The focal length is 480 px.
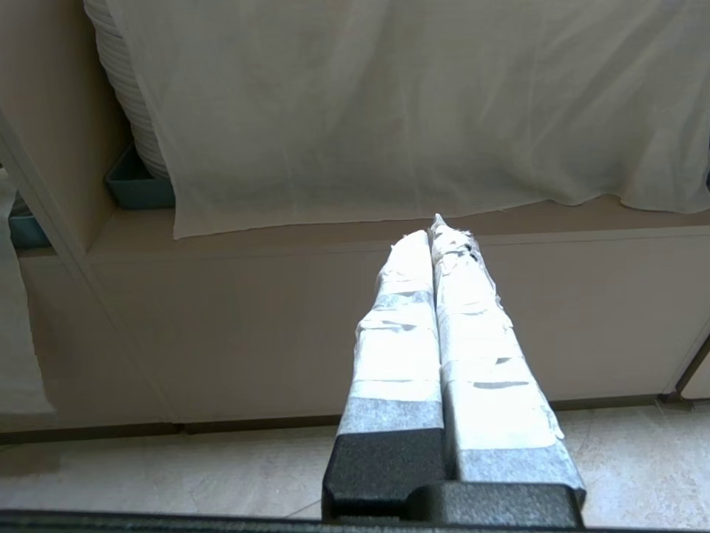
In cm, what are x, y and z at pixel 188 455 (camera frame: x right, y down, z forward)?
(-27.5, 31.4, 80.5)

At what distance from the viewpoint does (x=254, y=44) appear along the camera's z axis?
50.7cm

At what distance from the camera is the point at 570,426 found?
2.525 feet

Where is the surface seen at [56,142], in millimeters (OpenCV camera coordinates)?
(-319, -133, 533)

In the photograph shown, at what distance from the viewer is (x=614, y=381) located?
0.736m

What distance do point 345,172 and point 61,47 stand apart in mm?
337

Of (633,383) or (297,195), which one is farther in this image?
(633,383)

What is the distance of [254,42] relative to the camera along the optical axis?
0.506m

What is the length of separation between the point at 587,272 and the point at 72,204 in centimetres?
61.7

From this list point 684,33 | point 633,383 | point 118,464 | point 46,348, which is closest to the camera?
point 684,33

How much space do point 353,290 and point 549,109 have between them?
1.057ft

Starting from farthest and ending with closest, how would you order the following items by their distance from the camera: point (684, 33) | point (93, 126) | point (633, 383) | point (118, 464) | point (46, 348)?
point (118, 464) → point (633, 383) → point (46, 348) → point (93, 126) → point (684, 33)

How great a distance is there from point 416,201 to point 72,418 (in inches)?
25.80

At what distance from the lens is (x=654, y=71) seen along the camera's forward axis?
1.650 ft

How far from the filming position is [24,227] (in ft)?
1.857

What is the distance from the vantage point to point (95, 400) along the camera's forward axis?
76.3 centimetres

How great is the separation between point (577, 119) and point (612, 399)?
49.0 centimetres

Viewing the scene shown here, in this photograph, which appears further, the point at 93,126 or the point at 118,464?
the point at 118,464

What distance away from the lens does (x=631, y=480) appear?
27.65 inches

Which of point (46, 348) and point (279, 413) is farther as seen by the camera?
point (279, 413)

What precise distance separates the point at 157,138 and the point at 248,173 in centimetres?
10.7

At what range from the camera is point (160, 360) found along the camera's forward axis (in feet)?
2.285

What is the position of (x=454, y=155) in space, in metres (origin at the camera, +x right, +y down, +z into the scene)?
(0.121, -0.134, 0.568)
